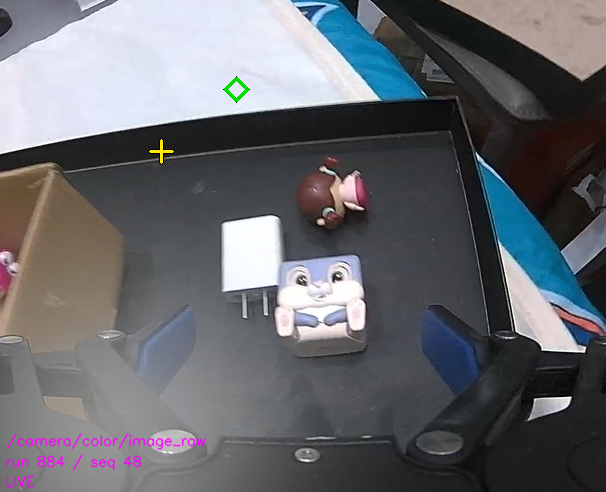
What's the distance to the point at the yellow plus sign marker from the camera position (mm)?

343

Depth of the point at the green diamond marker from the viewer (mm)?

375

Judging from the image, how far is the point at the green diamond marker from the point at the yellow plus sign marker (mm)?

88

